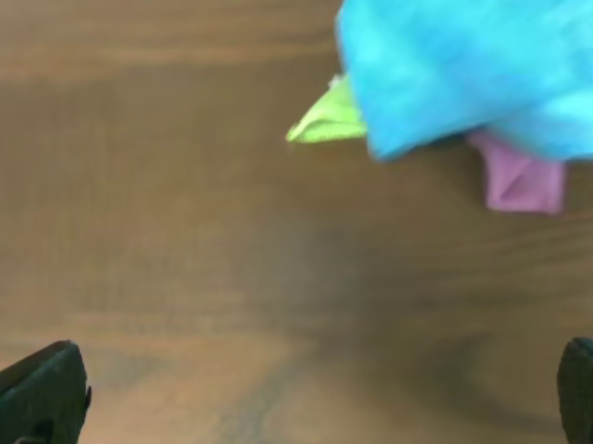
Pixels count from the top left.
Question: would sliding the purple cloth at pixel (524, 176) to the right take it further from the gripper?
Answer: yep

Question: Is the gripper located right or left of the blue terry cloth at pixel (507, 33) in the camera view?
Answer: left

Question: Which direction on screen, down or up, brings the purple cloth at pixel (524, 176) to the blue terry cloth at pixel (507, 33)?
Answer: up

